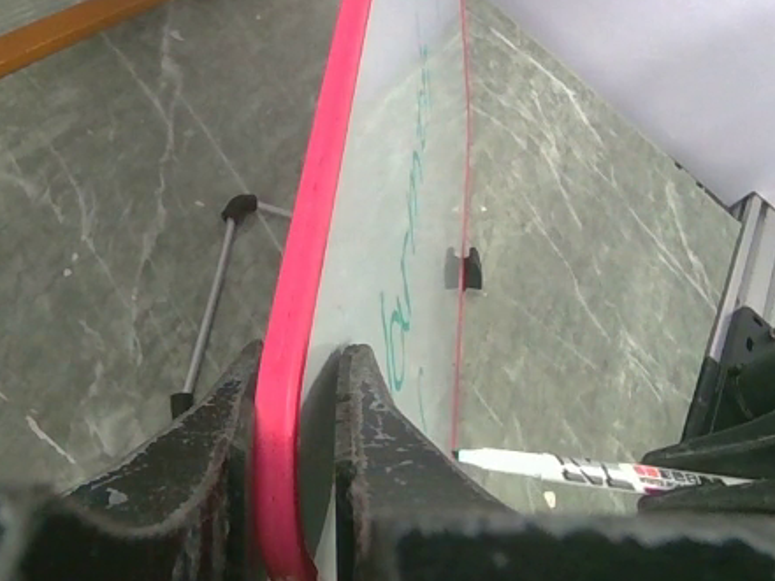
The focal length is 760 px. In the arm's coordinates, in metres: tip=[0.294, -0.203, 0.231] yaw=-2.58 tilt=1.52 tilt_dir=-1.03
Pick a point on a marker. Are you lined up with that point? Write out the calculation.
Marker: at (645, 480)
Spot straight below the gripper: (309, 358)
Error right in the image ≈ 0.151 m
Error up in the image ≈ 0.021 m, after correcting for the viewing angle (in raw pixels, the point is below the landing spot)
Image right, in the arm's axes = (cos(yaw), sin(yaw)) = (cos(-2.58), sin(-2.58)) = (-0.846, -0.533)
Image up, in the arm's axes = (-sin(yaw), cos(yaw)) = (0.533, -0.846)
Move = error right × image right + error up × image up = 0.151 × (-0.846, -0.533) + 0.021 × (0.533, -0.846) = (-0.117, -0.098) m
New position = tip + move = (0.294, -0.203) + (-0.117, -0.098) = (0.177, -0.301) m
Length of the move = √((-0.117)² + (-0.098)²) = 0.153 m
Lined up (within 0.02 m)? 0.153 ≥ 0.02, so no
